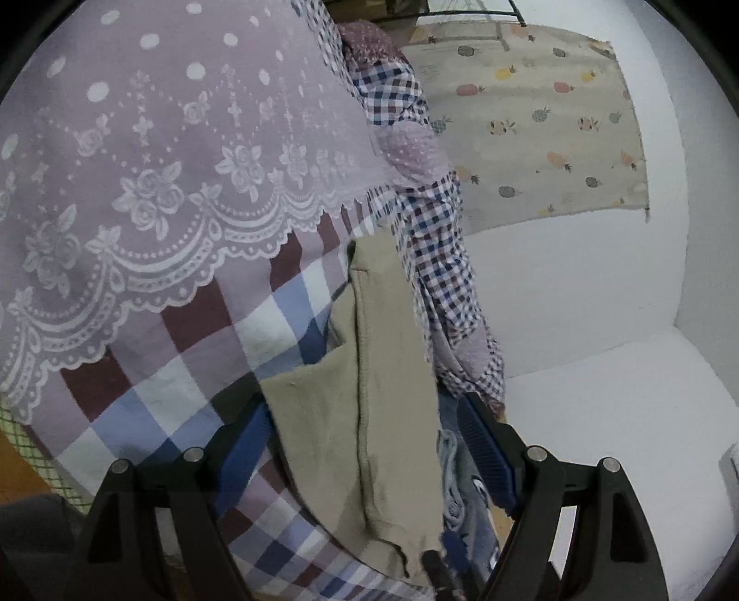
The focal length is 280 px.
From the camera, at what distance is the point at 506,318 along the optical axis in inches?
62.06

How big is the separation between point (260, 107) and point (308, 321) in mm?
107

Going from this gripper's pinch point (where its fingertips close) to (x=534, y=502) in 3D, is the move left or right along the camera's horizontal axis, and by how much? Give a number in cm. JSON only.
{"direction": "right", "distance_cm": 4.2}

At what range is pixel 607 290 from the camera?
1.367 meters

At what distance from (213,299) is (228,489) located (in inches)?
2.52

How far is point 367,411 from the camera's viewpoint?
0.171 m

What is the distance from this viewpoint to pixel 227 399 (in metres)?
0.099

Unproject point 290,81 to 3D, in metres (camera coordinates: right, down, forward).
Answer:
(-0.042, -0.135, 0.114)

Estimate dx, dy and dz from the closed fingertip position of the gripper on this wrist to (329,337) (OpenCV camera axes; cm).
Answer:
(-1.9, -2.5, 2.4)

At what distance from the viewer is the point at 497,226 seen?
133.2 cm

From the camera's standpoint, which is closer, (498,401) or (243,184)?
(243,184)

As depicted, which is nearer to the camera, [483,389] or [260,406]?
[260,406]

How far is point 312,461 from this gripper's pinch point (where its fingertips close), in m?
0.046

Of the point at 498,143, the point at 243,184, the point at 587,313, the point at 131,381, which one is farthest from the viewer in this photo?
the point at 587,313

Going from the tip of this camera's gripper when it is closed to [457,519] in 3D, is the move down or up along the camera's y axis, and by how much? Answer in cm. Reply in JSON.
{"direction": "down", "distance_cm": 44.2}

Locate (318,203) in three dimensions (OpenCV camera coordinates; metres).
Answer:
(-0.026, -0.067, 0.151)

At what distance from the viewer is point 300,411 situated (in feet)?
0.401

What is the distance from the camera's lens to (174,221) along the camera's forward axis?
0.074 m

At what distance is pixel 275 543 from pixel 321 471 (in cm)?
5.5

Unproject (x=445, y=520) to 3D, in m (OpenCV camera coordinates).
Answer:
(0.199, 0.488, 0.541)

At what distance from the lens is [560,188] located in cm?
115.4

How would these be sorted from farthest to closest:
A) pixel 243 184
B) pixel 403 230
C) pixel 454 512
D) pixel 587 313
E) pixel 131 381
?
pixel 587 313 → pixel 403 230 → pixel 454 512 → pixel 243 184 → pixel 131 381

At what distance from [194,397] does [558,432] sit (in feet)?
5.915

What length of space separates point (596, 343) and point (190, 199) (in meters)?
2.324

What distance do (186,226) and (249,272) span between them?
32 mm

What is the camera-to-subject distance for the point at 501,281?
1470mm

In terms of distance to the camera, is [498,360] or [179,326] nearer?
[179,326]
